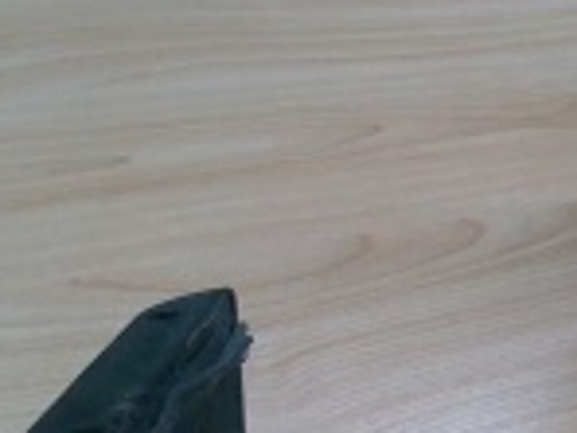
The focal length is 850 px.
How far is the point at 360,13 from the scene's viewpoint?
41.1cm

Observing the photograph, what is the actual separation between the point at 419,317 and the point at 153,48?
0.176 m

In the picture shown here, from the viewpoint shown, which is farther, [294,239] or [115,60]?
[115,60]

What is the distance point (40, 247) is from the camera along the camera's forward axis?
11.40 inches

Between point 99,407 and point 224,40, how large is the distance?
12.68 inches

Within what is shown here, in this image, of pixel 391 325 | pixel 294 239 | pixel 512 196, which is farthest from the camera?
pixel 512 196

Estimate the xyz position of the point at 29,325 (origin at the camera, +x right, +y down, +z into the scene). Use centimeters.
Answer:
(-7.6, 3.3, 26.5)

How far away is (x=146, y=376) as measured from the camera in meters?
0.080

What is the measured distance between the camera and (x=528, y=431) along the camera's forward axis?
0.241 metres

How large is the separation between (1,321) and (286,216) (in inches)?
3.86

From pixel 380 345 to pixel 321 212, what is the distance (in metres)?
0.062

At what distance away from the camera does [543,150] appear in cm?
34.1

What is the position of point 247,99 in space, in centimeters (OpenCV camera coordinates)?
(-1.5, -4.6, 35.5)

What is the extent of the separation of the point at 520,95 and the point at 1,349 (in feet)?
0.768

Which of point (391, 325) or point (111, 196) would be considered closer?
point (391, 325)

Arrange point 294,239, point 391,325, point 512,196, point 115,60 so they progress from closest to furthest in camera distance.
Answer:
1. point 391,325
2. point 294,239
3. point 512,196
4. point 115,60

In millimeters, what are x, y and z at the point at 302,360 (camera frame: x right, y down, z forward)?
(5, 44, 259)

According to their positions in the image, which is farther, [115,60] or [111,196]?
[115,60]

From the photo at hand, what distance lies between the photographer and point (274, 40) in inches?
15.23

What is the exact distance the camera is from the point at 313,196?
0.314 metres

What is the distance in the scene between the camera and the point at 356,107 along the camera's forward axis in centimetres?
35.5

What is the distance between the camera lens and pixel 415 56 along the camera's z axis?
0.386 metres

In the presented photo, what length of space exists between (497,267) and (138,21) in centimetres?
19.7
